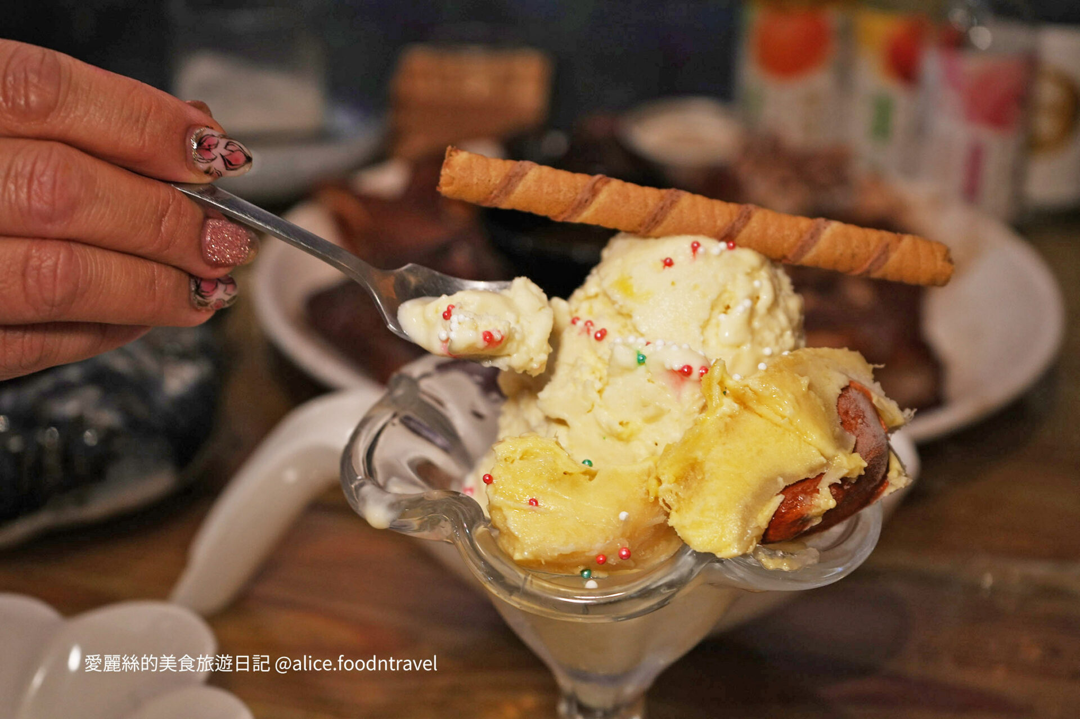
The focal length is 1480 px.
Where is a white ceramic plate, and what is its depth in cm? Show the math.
Location: (960, 314)
Opposite edges: (254, 295), (1064, 321)
Apparent size = √((1064 − 254)² + (321 − 295)²) = 810 px
Real size ≈ 28.1 cm
Depth = focal length × real size / apparent size = 1480 × 28.1 / 810 = 51.3 cm
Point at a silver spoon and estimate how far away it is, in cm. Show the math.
Location: (338, 257)
Opposite edges: (170, 182), (500, 289)
Apparent size = √((500 − 170)² + (289 − 182)²) = 347 px
Real size ≈ 7.2 cm
Depth = focal length × real size / apparent size = 1480 × 7.2 / 347 = 30.7 cm
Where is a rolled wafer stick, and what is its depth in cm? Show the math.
Location: (689, 216)
Opposite edges: (443, 173), (948, 268)
Apparent size = √((948 − 443)² + (268 − 173)²) = 514 px
Real size ≈ 10.7 cm
Depth = focal length × real size / apparent size = 1480 × 10.7 / 514 = 30.8 cm
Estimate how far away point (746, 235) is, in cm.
31.0
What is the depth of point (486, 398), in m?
0.333
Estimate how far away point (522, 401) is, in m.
0.323
